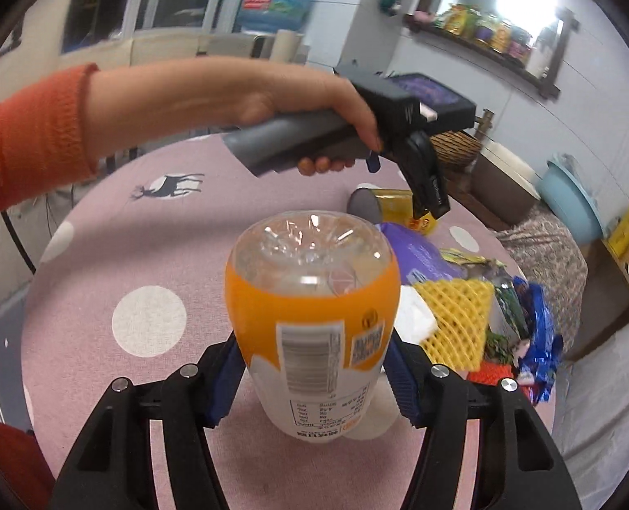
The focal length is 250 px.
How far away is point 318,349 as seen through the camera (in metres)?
0.070

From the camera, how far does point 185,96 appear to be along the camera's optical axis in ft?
0.403

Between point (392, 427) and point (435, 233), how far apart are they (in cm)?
32.1

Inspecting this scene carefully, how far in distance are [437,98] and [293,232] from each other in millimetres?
189

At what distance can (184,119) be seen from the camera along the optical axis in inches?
5.39

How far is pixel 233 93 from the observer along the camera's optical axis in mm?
135

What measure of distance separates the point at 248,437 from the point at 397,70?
4.534ft

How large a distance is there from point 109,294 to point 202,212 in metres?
0.149

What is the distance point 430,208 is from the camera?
213 millimetres

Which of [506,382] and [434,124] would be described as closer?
[506,382]

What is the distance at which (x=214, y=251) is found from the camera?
0.804 ft

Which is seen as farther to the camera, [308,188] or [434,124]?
[308,188]

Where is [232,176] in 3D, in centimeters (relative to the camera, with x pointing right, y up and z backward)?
(-12.3, 11.8, -35.2)

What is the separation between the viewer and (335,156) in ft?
0.634

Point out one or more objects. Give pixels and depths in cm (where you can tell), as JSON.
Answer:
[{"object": "orange-and-white plastic bottle", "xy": [309, 288], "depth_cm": 6.8}, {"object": "can", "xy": [391, 199], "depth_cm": 28.4}, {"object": "pink dotted table", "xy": [149, 247], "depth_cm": 22.3}, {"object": "yellow foam net", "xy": [457, 316]}, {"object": "purple bag", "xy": [420, 255], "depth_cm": 21.9}]

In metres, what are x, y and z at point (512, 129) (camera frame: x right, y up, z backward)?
(0.858, 0.546, -0.736)

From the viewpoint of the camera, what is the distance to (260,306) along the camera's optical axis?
0.226 ft

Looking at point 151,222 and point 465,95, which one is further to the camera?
point 465,95
